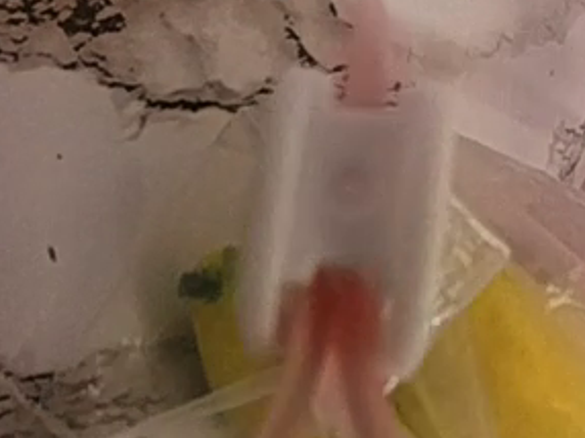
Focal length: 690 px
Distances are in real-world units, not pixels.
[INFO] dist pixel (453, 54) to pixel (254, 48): 72 millimeters.
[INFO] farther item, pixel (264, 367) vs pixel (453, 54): Pixel (453, 54).
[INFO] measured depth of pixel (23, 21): 85 millimeters.
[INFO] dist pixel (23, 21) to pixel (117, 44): 16 millimeters.
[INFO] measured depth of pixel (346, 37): 137 millimeters.
